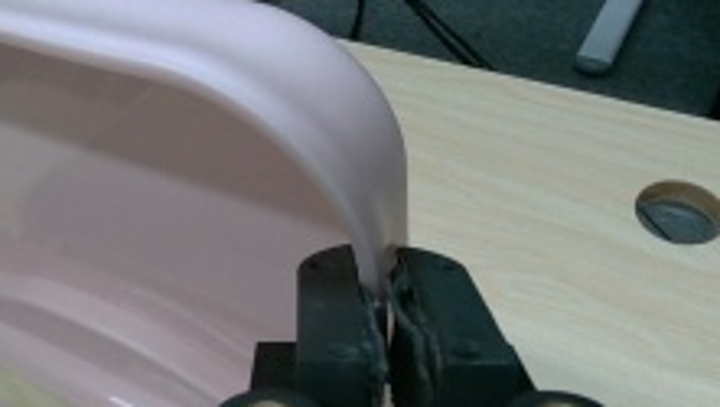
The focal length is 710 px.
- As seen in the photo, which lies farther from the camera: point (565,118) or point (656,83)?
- Point (656,83)
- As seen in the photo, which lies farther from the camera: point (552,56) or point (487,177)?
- Point (552,56)
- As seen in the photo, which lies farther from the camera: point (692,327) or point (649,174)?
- Point (649,174)
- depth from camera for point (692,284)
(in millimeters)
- About 391 millimeters
